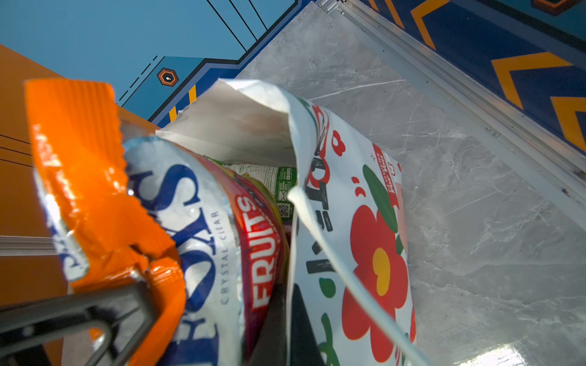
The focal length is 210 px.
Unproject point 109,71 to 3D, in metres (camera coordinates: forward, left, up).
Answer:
(0.459, 0.394, 0.221)

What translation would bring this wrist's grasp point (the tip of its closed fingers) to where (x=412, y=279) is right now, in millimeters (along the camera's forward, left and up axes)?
(177, -167, -76)

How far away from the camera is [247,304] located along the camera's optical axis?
7.9 centimetres

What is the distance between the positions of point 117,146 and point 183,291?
0.173 feet

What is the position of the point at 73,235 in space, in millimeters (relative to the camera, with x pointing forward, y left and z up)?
(64, 67, -17)

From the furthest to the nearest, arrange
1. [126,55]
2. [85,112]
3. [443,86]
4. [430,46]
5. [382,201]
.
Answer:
[126,55] > [430,46] > [443,86] > [382,201] > [85,112]

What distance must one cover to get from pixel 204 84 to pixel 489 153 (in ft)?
2.009

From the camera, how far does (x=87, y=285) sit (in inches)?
2.75

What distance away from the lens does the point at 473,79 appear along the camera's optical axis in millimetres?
343

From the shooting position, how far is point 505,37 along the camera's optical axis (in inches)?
10.32

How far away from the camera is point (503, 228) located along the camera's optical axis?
24.4 cm

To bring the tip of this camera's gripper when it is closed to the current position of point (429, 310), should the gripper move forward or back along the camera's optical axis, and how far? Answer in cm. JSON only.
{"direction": "forward", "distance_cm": 16.0}

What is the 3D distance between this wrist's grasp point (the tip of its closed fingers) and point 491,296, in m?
0.283

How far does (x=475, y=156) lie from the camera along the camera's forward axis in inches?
10.82

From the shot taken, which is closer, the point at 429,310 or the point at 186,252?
the point at 186,252

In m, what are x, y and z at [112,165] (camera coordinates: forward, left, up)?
(0.068, 0.057, 0.004)

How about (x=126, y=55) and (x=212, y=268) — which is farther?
(x=126, y=55)

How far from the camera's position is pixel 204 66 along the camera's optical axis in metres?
0.535

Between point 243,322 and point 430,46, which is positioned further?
point 430,46

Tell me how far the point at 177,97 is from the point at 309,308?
24.35 inches

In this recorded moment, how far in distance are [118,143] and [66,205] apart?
0.023 m

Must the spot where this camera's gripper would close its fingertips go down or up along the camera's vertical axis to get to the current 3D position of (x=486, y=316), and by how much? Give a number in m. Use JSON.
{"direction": "down", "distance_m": 0.097}

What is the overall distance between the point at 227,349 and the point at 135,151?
0.076m

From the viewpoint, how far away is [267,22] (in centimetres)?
52.1

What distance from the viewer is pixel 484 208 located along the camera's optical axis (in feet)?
0.841

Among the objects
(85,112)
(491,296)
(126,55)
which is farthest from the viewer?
(126,55)

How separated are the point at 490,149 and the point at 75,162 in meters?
0.393
